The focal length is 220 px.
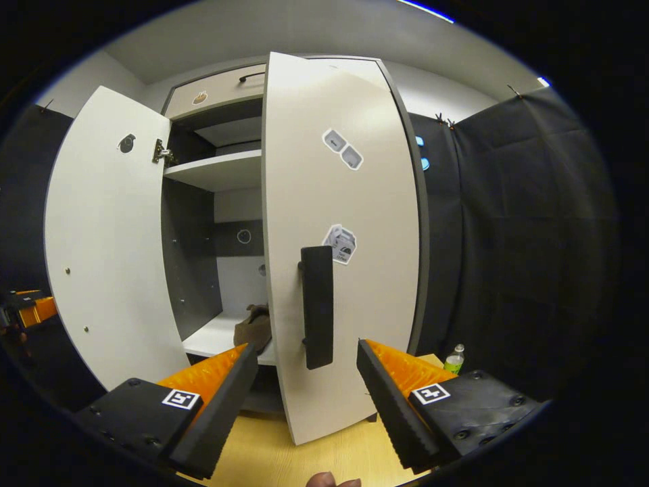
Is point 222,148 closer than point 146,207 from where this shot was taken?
No

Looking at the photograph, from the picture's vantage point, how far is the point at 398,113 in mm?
336

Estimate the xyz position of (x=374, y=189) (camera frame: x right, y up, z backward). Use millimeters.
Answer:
(77, 93, -314)

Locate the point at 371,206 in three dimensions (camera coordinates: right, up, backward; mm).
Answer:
(71, 62, -313)

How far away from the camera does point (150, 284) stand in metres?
0.299

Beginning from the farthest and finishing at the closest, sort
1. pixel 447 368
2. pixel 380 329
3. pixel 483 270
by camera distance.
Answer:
pixel 483 270 → pixel 447 368 → pixel 380 329

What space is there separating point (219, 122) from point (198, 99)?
9.9 centimetres

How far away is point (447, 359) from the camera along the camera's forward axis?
55.1cm

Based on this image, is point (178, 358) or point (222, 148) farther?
point (222, 148)

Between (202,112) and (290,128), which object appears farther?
(202,112)

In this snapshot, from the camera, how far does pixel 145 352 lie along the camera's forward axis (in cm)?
23.7

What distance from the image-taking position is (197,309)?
0.470 meters

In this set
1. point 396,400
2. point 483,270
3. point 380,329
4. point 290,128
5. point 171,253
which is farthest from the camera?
point 483,270

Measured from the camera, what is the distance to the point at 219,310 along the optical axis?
605mm

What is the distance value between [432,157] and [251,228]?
3.331ft

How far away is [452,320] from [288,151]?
128.5cm

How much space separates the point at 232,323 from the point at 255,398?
0.839 ft

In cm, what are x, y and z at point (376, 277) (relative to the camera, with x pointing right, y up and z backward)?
(7.9, -5.8, -31.9)

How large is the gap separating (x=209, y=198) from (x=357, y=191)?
48.6 cm

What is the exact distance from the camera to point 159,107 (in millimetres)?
305

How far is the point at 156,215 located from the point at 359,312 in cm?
42.2

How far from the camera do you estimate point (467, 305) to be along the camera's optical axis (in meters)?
0.946

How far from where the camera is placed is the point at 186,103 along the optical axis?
309 mm
